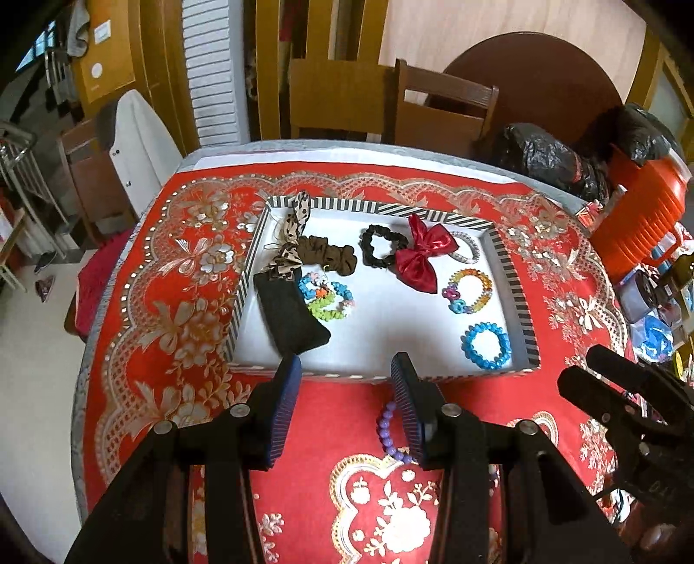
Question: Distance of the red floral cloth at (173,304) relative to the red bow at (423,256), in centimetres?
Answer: 31 cm

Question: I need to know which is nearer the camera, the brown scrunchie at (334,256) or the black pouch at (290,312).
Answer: the black pouch

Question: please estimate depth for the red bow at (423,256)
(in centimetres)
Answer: 32 cm

